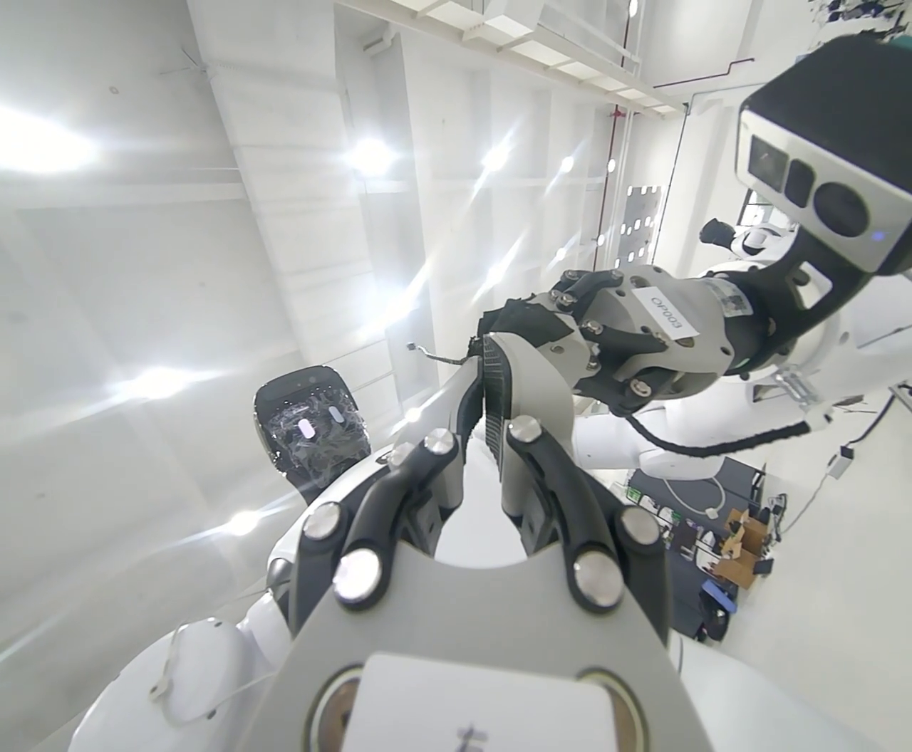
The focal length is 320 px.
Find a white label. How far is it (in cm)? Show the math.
Position in the image: (670, 320)
Endpoints: (641, 288), (686, 337)
Apparent size = √((686 − 641)² + (337 − 288)²) = 67 px
Actual size ≈ 3.5 cm
Depth = focal length × actual size / apparent size = 320 × 3.5 / 67 = 16.7 cm
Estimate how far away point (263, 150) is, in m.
3.765
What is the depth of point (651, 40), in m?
5.921
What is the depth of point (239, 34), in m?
3.374
